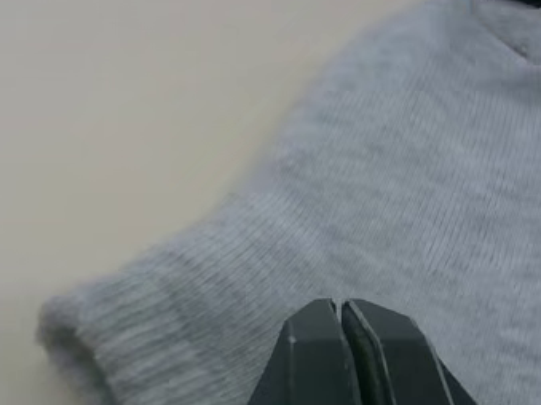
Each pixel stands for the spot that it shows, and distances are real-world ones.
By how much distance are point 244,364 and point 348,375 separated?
0.022 metres

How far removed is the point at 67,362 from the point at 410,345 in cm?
4.9

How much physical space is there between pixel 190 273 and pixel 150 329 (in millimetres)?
12

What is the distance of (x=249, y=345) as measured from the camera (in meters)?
0.089

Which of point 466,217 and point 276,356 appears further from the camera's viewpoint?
point 466,217

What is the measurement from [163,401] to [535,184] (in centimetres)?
9.6

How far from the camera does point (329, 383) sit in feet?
0.220

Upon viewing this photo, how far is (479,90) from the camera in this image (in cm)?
16.0

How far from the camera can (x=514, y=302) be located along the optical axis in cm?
11.1

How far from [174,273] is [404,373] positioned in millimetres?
42

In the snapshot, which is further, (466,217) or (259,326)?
(466,217)

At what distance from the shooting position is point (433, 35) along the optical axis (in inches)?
6.78

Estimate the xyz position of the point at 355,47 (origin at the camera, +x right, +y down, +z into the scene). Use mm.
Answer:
(23, -42, 176)

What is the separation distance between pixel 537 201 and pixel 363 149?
3.8cm

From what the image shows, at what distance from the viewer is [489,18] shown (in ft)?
0.609

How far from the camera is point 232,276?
0.097m

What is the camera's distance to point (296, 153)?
131mm

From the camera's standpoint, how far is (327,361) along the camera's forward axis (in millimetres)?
70

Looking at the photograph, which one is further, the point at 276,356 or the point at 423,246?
the point at 423,246

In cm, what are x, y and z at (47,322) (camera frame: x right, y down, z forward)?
(-3.2, 1.8, 8.9)

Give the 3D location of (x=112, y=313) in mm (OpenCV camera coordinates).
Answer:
(-23, 16, 89)
